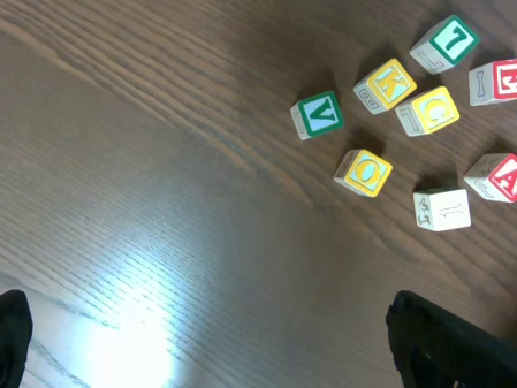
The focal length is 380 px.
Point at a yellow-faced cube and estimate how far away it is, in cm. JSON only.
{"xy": [388, 84], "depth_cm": 29.4}
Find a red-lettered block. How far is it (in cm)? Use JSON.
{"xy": [500, 176], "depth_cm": 29.4}
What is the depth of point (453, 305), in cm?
32.9
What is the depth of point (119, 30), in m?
0.33
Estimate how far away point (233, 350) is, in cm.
33.7
